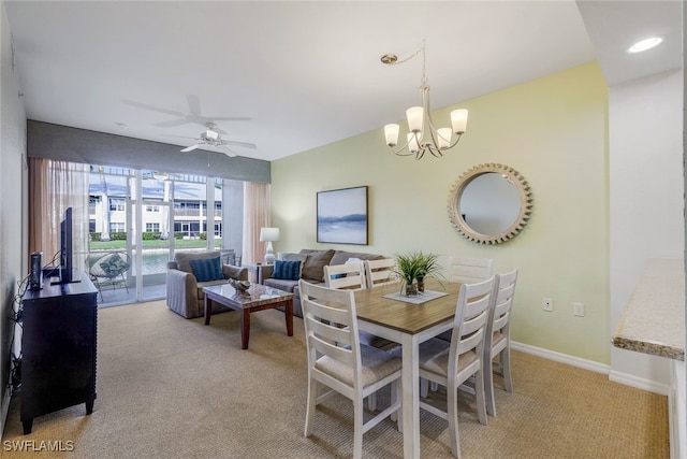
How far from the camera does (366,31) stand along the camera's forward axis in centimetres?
228

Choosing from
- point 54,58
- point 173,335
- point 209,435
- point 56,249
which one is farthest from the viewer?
point 56,249

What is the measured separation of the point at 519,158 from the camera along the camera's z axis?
3133mm

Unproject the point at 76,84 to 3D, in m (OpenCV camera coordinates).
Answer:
(-2.66, -1.44, 3.12)

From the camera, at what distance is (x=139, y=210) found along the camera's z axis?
209 inches

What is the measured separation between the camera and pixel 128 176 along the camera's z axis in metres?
5.17

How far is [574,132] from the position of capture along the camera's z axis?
2.80 meters

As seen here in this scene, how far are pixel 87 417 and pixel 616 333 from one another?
291cm

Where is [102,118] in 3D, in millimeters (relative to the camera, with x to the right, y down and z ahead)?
(-3128, -1435, 4070)

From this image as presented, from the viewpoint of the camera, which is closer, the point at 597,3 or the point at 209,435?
the point at 597,3

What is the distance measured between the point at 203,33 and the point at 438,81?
2.09m

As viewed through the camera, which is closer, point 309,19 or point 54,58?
point 309,19

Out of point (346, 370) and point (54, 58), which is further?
point (54, 58)

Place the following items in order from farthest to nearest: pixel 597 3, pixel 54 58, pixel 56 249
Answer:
pixel 56 249 > pixel 54 58 > pixel 597 3

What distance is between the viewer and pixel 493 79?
3000 millimetres

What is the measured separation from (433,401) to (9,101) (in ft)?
12.4

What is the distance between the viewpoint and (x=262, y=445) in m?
1.83

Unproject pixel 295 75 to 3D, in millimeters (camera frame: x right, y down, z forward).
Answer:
(-447, -1436, 2934)

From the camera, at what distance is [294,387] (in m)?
2.47

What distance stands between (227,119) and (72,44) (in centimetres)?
164

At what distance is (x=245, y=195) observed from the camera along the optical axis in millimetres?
6234

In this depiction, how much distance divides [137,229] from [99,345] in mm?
2460

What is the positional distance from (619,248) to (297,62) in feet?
10.00
